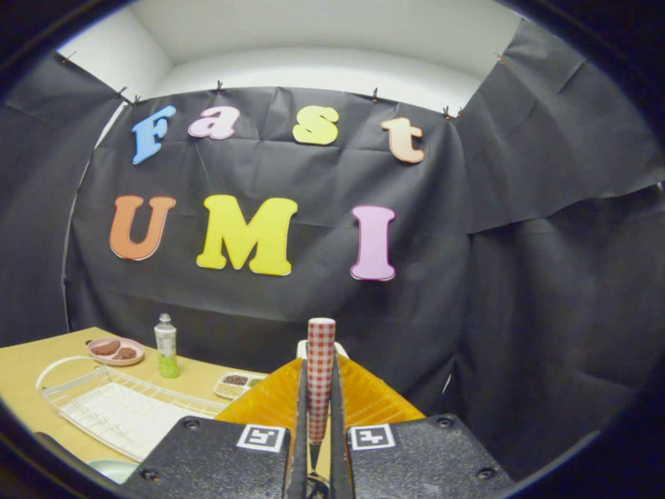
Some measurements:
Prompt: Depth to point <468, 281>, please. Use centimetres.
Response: approximately 88.8 centimetres

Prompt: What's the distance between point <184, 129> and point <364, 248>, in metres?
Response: approximately 0.986 metres

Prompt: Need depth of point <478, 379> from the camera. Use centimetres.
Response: approximately 62.1 centimetres

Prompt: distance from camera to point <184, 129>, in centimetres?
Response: approximately 83.5 centimetres

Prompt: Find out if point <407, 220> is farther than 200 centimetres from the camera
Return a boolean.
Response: false

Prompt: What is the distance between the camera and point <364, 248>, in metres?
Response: approximately 0.871 metres

